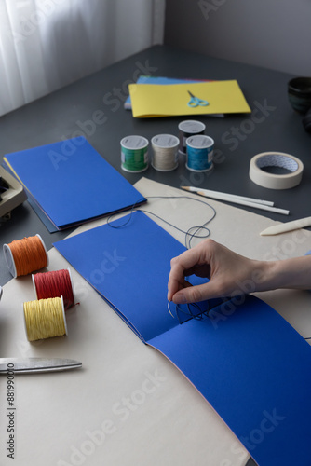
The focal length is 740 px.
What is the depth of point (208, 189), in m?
1.105
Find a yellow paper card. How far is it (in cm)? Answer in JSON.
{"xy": [182, 98], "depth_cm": 130.0}
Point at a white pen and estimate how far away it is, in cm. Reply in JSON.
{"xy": [226, 196], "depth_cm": 108.4}
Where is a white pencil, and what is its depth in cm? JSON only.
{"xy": [245, 203], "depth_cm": 107.3}
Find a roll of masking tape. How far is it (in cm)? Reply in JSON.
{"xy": [279, 163], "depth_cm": 114.2}
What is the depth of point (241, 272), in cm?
92.0
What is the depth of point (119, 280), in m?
0.941
